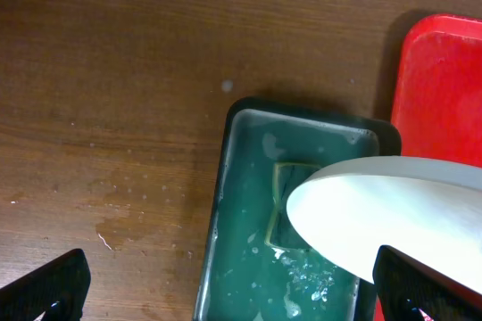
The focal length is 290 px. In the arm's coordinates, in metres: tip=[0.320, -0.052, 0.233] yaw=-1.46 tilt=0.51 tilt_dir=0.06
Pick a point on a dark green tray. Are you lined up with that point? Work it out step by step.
Dark green tray: at (270, 280)
Spot straight below the gripper: (226, 200)
Gap right in the picture ≈ 0.050 m
Gap up in the picture ≈ -0.091 m
Picture right, in the arm's axes = (cos(yaw), sin(yaw)) = (cos(-1.46), sin(-1.46)) = (0.111, -0.994)
Picture up, in the arm's axes = (-sin(yaw), cos(yaw)) = (0.994, 0.111)
Move = gap right × picture right + gap up × picture up = 0.050 × (0.111, -0.994) + (-0.091) × (0.994, 0.111) = (-0.085, -0.060) m
Goal = tip + move = (0.320, -0.052) + (-0.085, -0.060) = (0.235, -0.112) m
Distance to move = √((-0.085)² + (-0.060)²) = 0.104 m
Lined up (within 0.02 m)? 0.104 ≥ 0.02, so no
